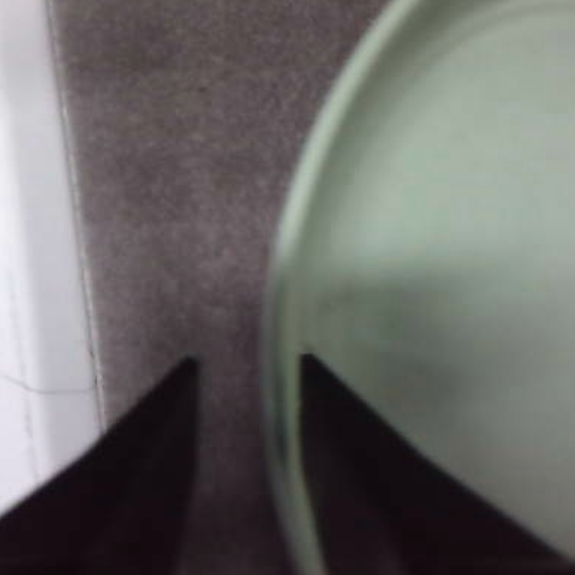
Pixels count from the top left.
Fingertips to the green plate at (504, 161): how far in centimetres? 10.9cm.
